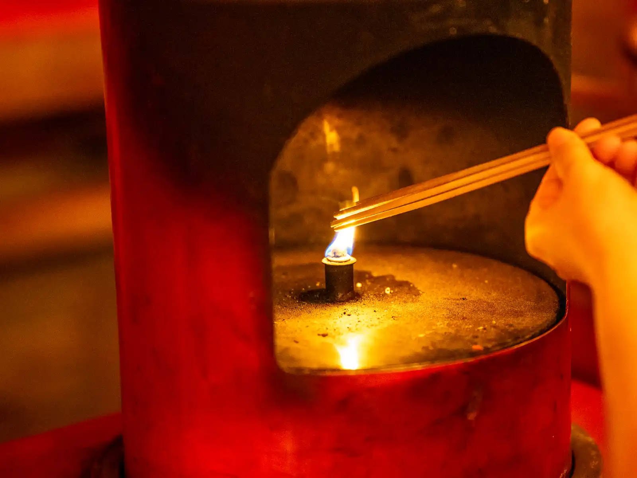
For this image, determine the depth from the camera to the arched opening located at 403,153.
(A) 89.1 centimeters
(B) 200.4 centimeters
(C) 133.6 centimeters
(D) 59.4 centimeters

(A)

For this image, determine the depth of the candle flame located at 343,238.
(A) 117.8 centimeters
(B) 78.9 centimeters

(B)

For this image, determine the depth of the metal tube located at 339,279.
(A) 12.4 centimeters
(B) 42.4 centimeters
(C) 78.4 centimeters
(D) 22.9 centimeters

(C)

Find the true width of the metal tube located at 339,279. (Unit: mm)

19 millimeters

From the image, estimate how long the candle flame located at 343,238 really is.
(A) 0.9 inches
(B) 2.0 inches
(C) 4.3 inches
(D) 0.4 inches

(B)

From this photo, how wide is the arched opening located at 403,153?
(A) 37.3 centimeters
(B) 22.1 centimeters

(B)

